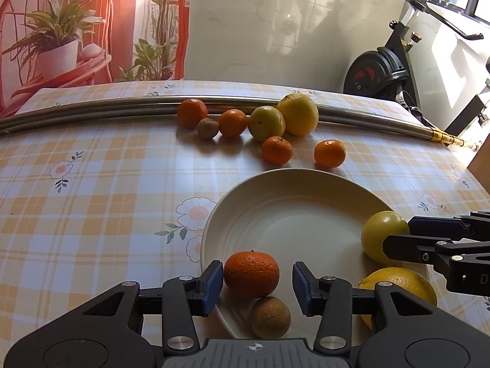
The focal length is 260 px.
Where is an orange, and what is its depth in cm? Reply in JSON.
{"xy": [250, 273], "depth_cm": 14.1}
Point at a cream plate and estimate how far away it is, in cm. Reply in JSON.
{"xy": [310, 216], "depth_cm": 24.0}
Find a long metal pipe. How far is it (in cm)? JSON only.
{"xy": [162, 105], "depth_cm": 31.3}
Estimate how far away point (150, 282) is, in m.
0.17
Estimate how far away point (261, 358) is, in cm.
5.6
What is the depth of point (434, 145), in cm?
45.0
